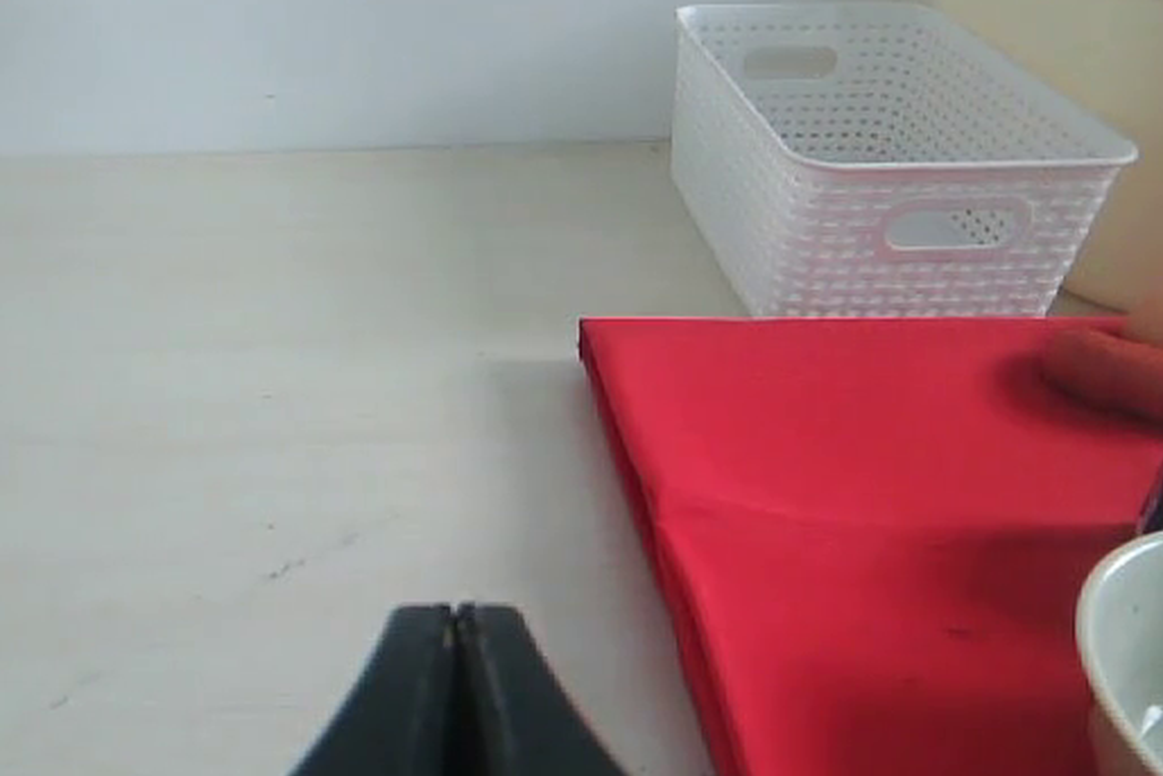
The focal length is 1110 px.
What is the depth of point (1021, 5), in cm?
58.4
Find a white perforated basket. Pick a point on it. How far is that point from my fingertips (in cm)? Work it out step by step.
Where the fingertips would meet: at (468, 685), depth ≈ 12.0 cm
White perforated basket: at (867, 116), depth ≈ 65.8 cm
Forward = object depth - fingertip depth = 65.8 - 12.0 = 53.8 cm
Right of the fingertips ≈ 24.2 cm
Down from the fingertips ≈ -19.2 cm
Total distance = sqrt(forward^2 + right^2 + down^2) = sqrt(53.8^2 + 24.2^2 + (-19.2)^2) = 62.0 cm
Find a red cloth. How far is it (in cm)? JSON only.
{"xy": [876, 507], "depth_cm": 39.0}
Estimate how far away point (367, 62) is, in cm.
65.0
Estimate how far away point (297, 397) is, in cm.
46.3
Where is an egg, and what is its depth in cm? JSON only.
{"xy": [1152, 324], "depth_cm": 48.2}
